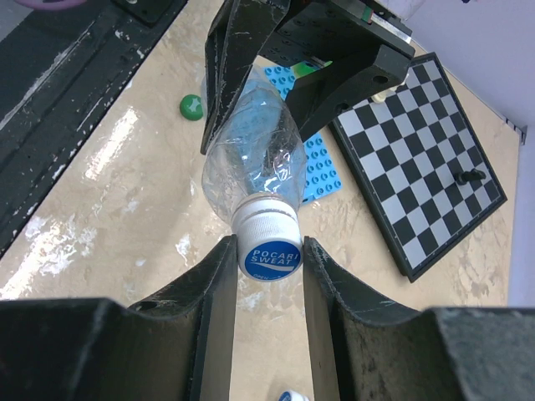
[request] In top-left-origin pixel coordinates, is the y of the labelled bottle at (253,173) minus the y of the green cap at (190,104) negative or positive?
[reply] positive
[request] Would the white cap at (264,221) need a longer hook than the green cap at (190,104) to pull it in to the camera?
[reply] no
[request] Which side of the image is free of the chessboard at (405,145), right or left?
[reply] left
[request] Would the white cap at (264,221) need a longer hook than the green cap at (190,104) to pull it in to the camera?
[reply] no
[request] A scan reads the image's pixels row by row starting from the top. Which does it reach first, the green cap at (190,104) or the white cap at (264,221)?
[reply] the green cap
